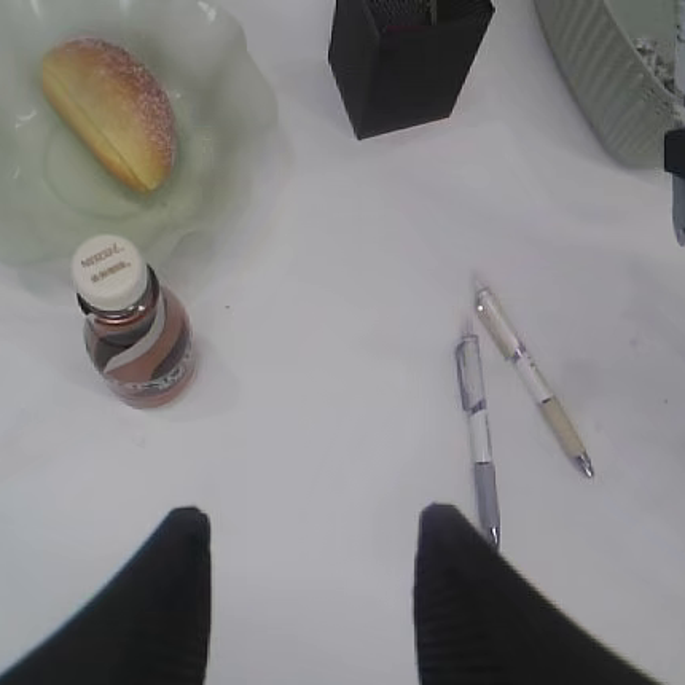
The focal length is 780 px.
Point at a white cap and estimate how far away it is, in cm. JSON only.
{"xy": [109, 266], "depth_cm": 34.4}
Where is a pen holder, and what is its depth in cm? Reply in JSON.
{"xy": [399, 72], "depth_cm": 49.1}
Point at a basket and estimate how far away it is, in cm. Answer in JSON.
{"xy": [625, 102], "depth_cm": 51.0}
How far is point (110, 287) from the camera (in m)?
0.343
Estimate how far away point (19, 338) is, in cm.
50.2
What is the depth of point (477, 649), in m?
0.085
